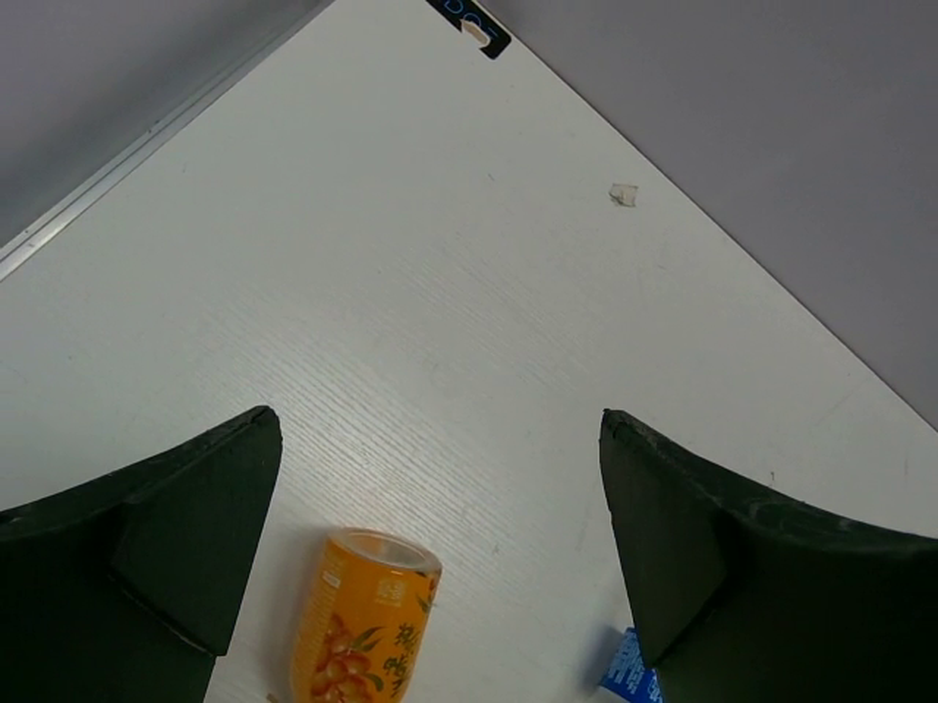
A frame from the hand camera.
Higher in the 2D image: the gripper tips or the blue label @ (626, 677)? The gripper tips
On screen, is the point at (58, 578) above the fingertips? No
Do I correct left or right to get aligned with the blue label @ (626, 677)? Right
